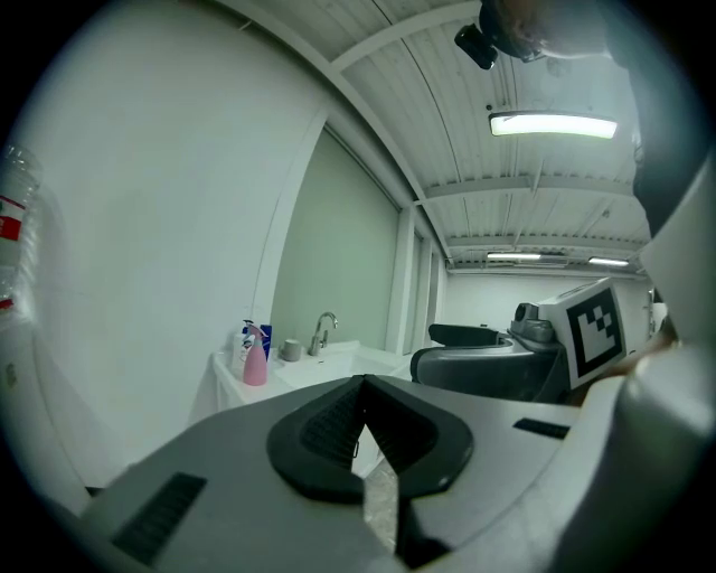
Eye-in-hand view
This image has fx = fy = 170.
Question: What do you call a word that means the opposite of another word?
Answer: An antonym

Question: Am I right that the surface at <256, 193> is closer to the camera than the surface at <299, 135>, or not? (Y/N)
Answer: Y.

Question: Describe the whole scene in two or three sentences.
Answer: A wide-angle view shows a gripper in the foreground, with a washing area and cleaning bottles beyond it. The room is pale, with a beamed ceiling and bright overhead lamps. On the right there is a second dark gripper-like device with a black and white square marker attached.

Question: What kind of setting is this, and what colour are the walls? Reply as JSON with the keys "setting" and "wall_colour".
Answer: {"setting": "indoor room with a sink", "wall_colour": "white"}

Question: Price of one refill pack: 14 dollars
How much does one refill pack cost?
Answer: 14 dollars

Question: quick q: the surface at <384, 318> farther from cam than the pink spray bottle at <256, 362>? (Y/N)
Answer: Y.

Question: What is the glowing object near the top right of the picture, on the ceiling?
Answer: A rectangular ceiling light

